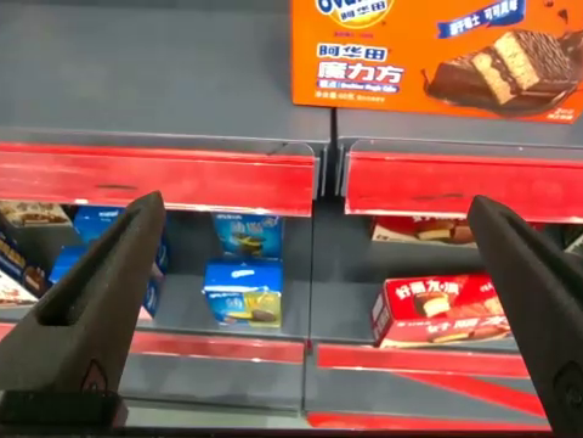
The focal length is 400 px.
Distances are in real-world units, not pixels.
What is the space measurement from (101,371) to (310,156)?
193 millimetres

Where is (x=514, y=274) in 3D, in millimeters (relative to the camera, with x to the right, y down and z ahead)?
(57, 14, 101)

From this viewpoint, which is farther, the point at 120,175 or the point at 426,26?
the point at 120,175

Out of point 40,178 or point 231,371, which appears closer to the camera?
point 40,178

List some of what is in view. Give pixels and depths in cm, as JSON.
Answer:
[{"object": "orange box", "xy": [451, 55], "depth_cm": 22.8}]

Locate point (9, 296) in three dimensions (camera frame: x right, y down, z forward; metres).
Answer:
(-0.411, 0.112, 0.569)

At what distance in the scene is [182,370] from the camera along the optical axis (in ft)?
2.829

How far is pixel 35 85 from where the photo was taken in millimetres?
272

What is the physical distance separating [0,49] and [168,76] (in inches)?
5.25

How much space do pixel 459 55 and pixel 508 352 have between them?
51.3cm

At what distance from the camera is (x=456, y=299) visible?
512 millimetres

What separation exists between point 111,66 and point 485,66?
0.253 meters

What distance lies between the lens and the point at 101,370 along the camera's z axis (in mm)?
82

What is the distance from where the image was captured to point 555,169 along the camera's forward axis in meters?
0.245

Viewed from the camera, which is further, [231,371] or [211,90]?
[231,371]

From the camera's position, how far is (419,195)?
25.9cm

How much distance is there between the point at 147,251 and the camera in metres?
0.110

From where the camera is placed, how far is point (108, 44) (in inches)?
11.81
